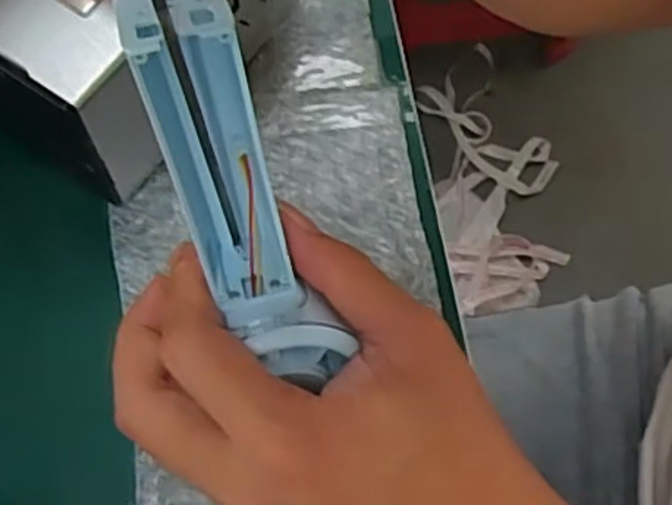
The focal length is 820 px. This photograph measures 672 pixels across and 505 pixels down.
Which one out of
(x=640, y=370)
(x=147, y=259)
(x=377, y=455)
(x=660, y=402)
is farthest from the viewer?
(x=640, y=370)

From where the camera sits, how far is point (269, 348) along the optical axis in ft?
0.808

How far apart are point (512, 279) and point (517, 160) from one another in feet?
0.587

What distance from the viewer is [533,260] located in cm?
110.7

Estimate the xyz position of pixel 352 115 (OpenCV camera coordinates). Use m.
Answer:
(0.007, -0.059, 0.356)

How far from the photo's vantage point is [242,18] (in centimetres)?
33.5

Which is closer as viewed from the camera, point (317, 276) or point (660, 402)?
point (317, 276)

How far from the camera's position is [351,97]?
14.12 inches

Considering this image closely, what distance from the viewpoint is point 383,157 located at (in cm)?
34.7

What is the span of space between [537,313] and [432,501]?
0.303 m

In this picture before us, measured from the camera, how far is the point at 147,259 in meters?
0.325

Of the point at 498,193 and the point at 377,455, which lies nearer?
the point at 377,455

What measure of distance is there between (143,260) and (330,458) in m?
0.133

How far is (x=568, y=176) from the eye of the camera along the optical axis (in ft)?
3.759

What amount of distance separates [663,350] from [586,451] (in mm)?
72

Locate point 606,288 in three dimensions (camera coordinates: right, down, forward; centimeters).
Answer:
(36.4, 4.8, 109.0)

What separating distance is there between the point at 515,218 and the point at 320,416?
0.939m

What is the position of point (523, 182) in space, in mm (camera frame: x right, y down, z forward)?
(261, -97, 1141)

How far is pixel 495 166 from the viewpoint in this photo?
1.156 meters

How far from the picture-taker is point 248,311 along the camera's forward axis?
255mm

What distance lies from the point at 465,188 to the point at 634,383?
716 millimetres

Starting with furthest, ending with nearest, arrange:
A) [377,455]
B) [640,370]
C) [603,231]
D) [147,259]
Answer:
[603,231]
[640,370]
[147,259]
[377,455]

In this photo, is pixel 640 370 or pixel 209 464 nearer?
pixel 209 464
